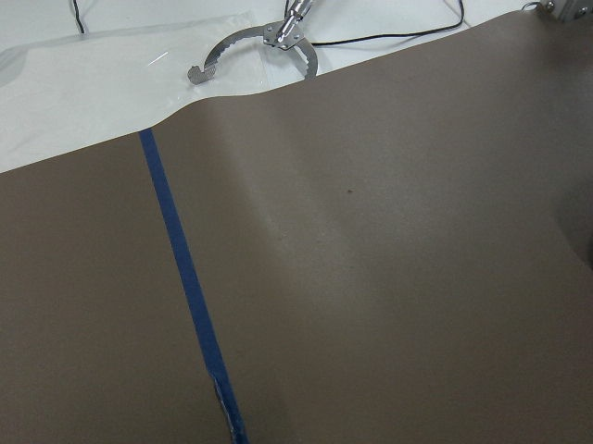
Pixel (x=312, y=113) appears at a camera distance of 0.34 meters.
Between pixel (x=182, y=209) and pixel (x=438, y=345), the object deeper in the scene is pixel (x=182, y=209).
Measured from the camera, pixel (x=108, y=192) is 0.31 meters away.
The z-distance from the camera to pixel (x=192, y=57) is 0.53 meters.
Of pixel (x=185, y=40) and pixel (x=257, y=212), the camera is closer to pixel (x=257, y=212).
